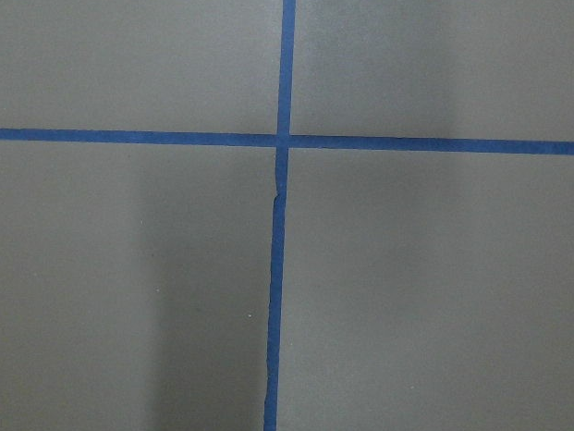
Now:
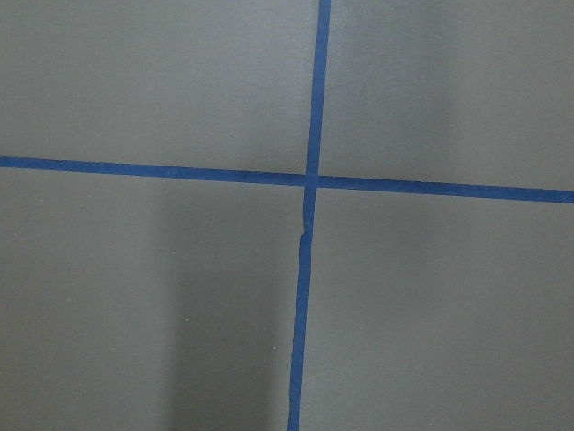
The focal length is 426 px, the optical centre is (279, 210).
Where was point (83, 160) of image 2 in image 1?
[44, 128]
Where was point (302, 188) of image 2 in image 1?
[274, 148]
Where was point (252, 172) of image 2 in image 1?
[221, 134]
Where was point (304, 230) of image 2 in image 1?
[277, 193]
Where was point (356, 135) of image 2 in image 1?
[328, 91]
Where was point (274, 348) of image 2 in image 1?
[250, 316]
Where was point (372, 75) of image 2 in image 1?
[344, 26]
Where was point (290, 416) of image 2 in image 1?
[269, 385]
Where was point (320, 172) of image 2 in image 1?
[291, 131]
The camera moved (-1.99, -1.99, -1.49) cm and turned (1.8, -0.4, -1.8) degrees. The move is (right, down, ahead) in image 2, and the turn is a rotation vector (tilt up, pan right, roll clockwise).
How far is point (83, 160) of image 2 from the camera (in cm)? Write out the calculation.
Same point in image 1: (44, 128)
Lens distortion: small
Without the rotation = (44, 128) rotated by (-1.8, 0.4, 1.8) degrees = (52, 135)
Shift in x = 52 - 83 = -31 px
Pixels from centre = 52 - 279 = -227 px
Depth = (focal length * move right - pixels from centre * move ahead) / shift = (426 * (-1.99) - (-227) * (-1.49)) / (-31) = (-847.74 - 338.23) / (-31) = -1185.97 / (-31) = 38.3 cm
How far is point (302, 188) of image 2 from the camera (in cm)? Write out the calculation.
Same point in image 1: (274, 148)
Lens distortion: small
Without the rotation = (274, 148) rotated by (-1.8, 0.4, 1.8) degrees = (279, 162)
Shift in y = 162 - 188 = -26 px
Pixels from centre = 162 - 210 = -48 px
Depth = (focal length * move down - pixels from centre * move ahead) / shift = (426 * (-1.99) - (-48) * (-1.49)) / (-26) = (-847.74 - 71.52) / (-26) = -919.26 / (-26) = 35.4 cm
